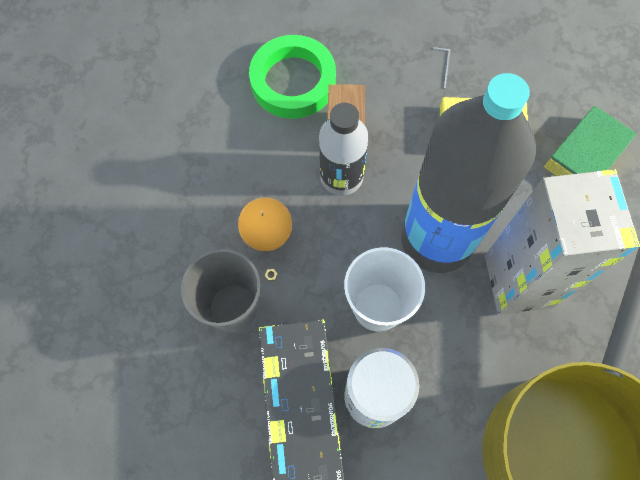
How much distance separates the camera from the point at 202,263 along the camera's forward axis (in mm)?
655

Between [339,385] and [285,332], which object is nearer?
[285,332]

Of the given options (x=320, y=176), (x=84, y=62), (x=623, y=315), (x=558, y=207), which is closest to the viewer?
(x=558, y=207)

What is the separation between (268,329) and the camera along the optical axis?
0.626 meters

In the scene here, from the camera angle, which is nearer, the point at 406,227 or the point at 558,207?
the point at 558,207

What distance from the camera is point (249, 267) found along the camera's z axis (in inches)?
25.67

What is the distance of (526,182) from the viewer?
769 millimetres

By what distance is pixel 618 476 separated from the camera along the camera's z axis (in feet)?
2.129

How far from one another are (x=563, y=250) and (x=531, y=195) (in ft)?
0.241

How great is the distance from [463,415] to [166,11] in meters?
0.654

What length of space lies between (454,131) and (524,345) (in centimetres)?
31.1

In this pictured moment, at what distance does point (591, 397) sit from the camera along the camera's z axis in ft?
2.219

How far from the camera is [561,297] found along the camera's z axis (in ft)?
2.186

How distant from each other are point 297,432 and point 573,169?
17.45 inches

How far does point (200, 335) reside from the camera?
70.9cm

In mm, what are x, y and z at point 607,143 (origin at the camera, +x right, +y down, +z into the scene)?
(346, -116, 750)

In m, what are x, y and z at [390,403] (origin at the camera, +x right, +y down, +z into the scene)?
(0.064, 0.148, 0.563)
